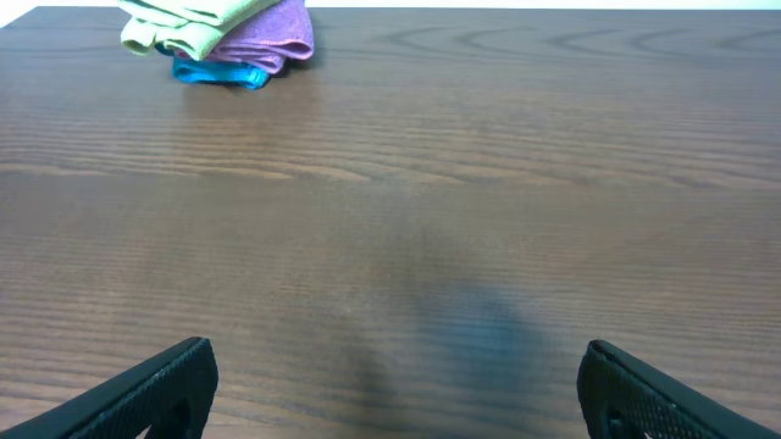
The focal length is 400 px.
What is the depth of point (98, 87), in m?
0.416
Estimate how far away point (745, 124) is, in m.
0.361
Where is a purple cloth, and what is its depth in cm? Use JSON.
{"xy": [272, 37], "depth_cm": 38.0}
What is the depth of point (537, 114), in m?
0.374
